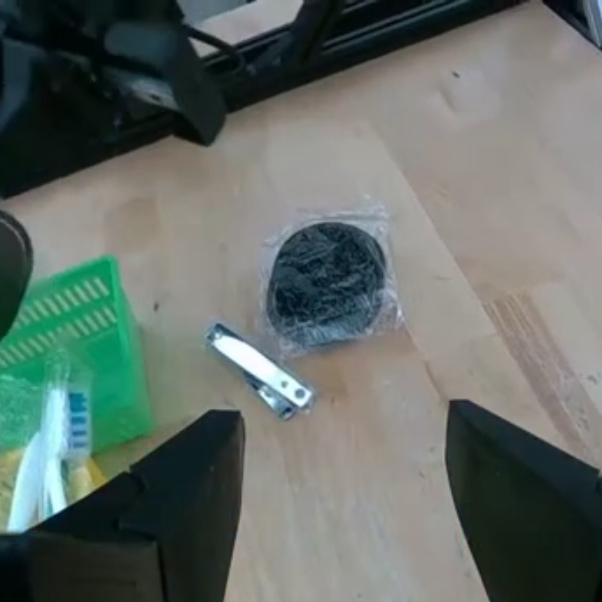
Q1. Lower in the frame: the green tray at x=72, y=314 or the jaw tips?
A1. The jaw tips

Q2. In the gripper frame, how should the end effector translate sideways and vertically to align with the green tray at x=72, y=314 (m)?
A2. Left: 0.156 meters / down: 0.069 meters

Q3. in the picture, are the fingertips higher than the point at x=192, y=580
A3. Yes

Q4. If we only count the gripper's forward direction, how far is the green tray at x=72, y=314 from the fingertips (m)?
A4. 0.258 meters

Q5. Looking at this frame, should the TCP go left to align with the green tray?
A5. Yes

